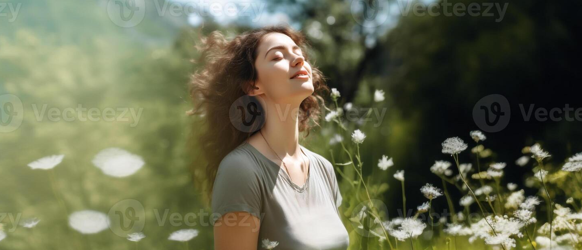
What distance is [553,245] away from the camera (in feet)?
6.60

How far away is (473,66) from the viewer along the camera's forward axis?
567cm

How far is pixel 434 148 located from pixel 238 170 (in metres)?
4.62

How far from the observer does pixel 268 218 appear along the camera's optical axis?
5.63ft

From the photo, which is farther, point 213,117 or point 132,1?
point 132,1

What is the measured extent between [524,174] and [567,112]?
0.72 meters

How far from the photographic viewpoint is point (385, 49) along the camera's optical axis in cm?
1332

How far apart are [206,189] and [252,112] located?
1.41 ft

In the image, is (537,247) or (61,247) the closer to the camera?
(537,247)

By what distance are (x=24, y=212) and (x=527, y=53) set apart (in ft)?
23.9

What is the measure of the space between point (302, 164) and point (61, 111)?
299 inches

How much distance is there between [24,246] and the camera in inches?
292

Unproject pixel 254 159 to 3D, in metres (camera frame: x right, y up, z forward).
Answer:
(-0.13, -0.12, 1.79)

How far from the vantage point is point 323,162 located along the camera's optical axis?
83.3 inches

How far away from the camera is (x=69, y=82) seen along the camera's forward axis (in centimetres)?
997

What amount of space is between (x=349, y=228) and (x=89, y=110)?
7.47 meters

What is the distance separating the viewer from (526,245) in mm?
2544

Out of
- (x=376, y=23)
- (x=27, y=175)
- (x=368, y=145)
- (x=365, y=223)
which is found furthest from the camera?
(x=376, y=23)

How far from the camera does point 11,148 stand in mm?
9073

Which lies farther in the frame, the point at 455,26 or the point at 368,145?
the point at 455,26

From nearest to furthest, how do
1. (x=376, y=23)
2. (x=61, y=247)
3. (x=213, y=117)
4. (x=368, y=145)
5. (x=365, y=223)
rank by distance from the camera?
(x=213, y=117)
(x=365, y=223)
(x=368, y=145)
(x=61, y=247)
(x=376, y=23)

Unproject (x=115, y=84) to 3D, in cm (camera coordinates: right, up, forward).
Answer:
(-360, 84, 1044)

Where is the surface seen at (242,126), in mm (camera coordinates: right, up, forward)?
(-193, -6, 2019)
